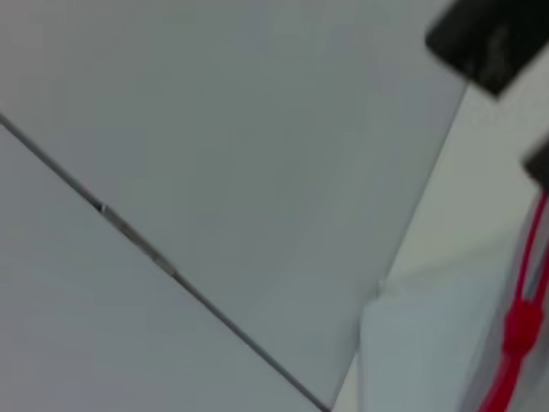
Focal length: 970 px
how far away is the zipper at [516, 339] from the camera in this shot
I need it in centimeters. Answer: Maybe 40.8 cm.
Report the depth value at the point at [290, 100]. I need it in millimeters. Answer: About 473 mm from the camera.
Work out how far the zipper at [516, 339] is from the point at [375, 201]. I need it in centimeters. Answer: ~12.7 cm
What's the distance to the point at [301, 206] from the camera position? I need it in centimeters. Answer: Maybe 47.6 cm.
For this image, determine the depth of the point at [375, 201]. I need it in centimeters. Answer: It's roughly 51.3 cm from the lens.
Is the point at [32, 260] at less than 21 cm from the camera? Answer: No
